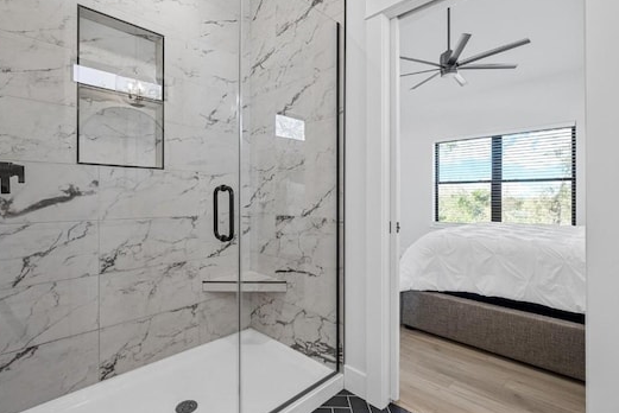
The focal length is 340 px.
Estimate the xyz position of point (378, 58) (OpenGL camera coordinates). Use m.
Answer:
(0.36, 0.78, -1.81)

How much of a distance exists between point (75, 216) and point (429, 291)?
8.13 feet

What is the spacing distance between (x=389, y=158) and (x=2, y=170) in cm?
183

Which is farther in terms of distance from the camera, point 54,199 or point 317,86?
point 317,86

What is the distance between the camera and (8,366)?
59.6 inches

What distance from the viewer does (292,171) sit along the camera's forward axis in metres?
2.16

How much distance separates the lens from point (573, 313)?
2.21 metres

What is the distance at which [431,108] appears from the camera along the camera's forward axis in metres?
5.75

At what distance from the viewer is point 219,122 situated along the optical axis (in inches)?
92.1

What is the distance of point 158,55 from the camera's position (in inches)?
81.6

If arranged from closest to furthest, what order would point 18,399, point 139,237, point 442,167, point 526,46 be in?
1. point 18,399
2. point 139,237
3. point 526,46
4. point 442,167

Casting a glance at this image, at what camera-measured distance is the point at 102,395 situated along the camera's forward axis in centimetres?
181

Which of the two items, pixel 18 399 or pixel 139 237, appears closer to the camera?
pixel 18 399

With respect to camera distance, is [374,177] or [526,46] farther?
[526,46]

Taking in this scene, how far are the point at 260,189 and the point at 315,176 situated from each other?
0.39 meters

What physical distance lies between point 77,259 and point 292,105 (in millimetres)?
1510

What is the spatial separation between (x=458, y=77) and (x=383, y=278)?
267cm

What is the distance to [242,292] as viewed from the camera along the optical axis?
2.23 meters

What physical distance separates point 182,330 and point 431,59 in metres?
3.94

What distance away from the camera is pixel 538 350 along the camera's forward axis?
2.24 metres

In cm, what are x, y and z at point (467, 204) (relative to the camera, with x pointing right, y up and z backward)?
(241, 4, -546)

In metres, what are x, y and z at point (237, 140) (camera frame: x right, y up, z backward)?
(-0.50, 0.45, -2.31)

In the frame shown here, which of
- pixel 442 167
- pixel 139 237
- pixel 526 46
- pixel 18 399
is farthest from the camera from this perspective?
pixel 442 167
